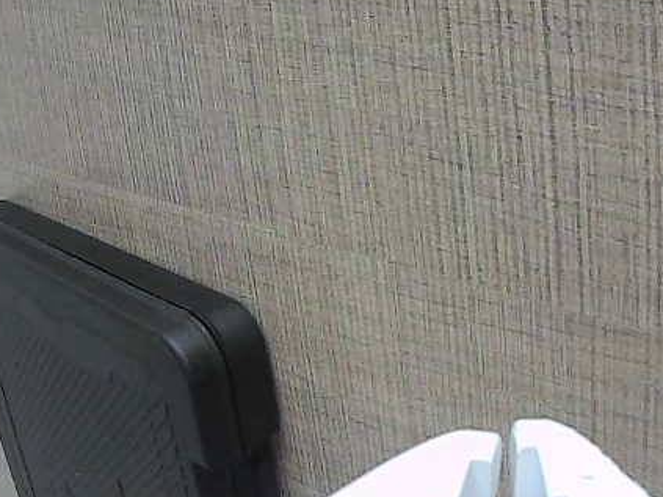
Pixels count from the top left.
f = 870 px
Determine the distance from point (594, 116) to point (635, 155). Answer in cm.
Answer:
0.7 cm.
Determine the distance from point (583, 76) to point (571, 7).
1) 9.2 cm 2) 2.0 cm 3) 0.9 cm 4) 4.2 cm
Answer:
3
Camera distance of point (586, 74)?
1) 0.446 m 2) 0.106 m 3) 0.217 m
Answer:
2
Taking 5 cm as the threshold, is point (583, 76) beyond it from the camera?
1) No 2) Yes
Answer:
2
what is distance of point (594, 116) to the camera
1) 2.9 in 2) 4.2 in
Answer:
2
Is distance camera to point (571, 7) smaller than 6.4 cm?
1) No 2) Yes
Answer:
1
